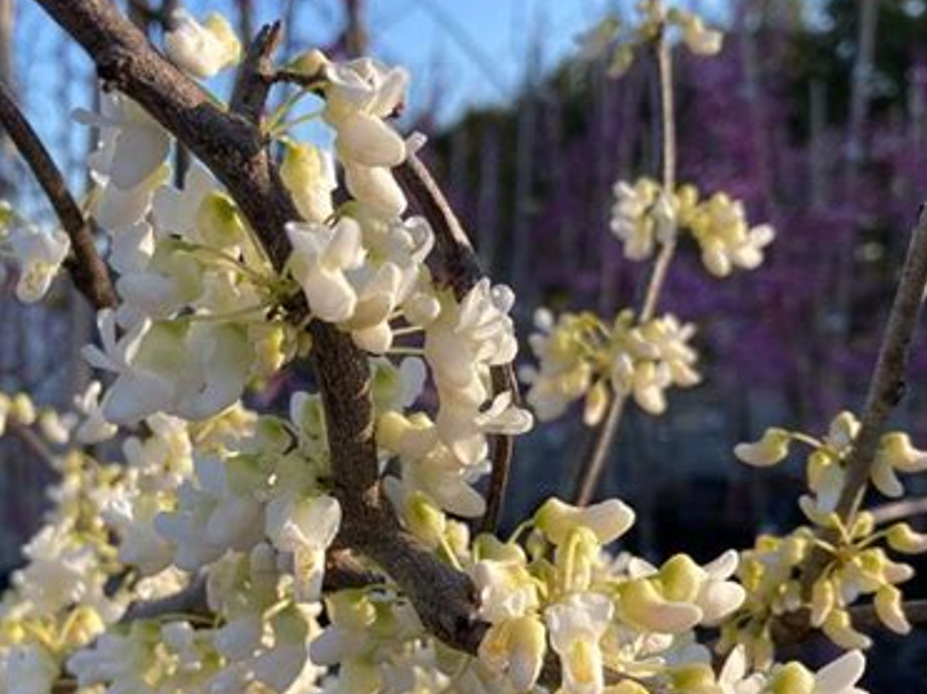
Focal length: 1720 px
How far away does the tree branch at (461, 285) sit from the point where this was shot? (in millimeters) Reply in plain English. The tree branch at (461, 285) sits 529 millimeters from the camera.
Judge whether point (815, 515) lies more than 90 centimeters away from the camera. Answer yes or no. no
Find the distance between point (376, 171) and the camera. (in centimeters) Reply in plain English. Measured from the camera, point (376, 171) is 51.0 centimeters away.
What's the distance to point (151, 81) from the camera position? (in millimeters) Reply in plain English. Point (151, 81) has a depth from the camera of 497 millimeters.
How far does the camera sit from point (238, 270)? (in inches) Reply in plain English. The distance between the lens and point (238, 270) is 20.2 inches.
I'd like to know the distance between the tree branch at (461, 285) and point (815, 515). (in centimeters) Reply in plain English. The Euclidean distance from the tree branch at (461, 285) to point (815, 515) measures 22.1 centimeters.
